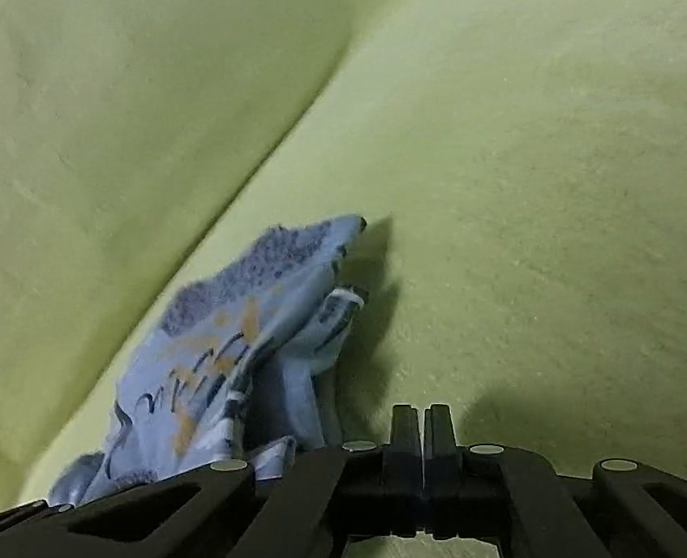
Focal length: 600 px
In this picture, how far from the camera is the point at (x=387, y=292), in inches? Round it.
10 inches
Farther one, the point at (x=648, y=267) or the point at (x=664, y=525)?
the point at (x=648, y=267)
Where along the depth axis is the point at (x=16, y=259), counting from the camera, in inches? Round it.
21 inches
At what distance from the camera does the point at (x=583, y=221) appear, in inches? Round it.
7 inches
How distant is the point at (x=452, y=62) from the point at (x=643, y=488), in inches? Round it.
12 inches
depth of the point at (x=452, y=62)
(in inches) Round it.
13 inches
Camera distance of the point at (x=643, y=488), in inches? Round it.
3 inches
